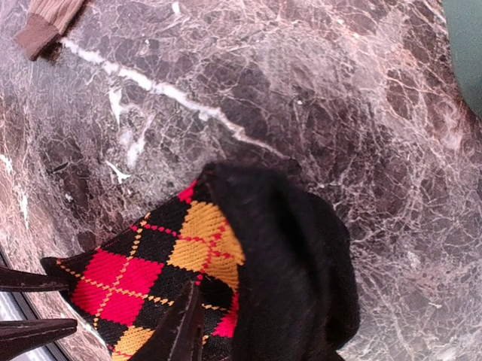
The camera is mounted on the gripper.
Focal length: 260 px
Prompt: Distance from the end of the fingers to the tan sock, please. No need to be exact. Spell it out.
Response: eight inches

